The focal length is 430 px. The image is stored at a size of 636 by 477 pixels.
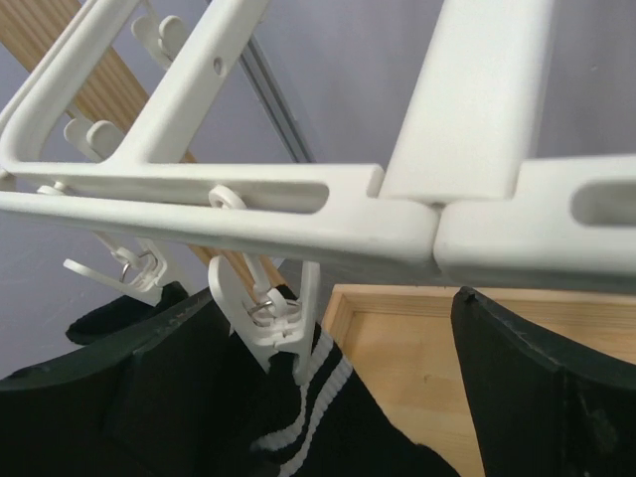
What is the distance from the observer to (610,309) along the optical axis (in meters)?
0.431

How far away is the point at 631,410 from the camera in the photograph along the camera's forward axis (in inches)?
2.15

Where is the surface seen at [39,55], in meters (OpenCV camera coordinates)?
(-0.146, -0.096, 0.234)

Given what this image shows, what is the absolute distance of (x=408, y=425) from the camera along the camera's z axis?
1.540 feet

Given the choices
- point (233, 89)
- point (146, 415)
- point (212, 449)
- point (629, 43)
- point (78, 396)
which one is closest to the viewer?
point (78, 396)

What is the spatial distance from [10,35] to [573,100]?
47.7 cm

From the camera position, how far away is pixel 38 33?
0.232 metres

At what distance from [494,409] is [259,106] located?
0.697 meters

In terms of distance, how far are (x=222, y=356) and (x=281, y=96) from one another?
0.653 m

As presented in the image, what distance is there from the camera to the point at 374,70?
0.573m

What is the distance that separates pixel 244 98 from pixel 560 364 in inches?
27.58

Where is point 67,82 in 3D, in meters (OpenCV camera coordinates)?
(-0.100, -0.062, 0.178)

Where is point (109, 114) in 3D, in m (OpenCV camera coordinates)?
(-0.124, -0.074, 0.265)

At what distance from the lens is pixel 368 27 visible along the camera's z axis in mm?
530

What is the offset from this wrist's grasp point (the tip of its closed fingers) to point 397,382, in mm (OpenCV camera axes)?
(89, 152, 359)

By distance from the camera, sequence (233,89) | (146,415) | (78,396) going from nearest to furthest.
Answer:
(78,396), (146,415), (233,89)

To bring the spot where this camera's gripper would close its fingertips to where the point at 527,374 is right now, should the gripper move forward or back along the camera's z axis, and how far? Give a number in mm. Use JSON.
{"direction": "back", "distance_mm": 61}

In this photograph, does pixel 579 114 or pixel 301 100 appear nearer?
pixel 579 114

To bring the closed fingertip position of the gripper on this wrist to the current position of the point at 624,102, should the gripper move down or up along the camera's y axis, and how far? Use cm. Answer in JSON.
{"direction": "up", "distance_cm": 15.5}

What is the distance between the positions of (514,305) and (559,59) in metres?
0.266

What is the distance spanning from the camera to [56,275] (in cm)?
57.1

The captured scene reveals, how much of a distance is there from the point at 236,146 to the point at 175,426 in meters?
0.653

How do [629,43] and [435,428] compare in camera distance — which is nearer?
[629,43]

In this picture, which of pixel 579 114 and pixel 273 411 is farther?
pixel 579 114

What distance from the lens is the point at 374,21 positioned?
518mm

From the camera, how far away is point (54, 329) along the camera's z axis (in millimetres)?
583

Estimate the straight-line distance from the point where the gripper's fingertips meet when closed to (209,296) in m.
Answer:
0.043
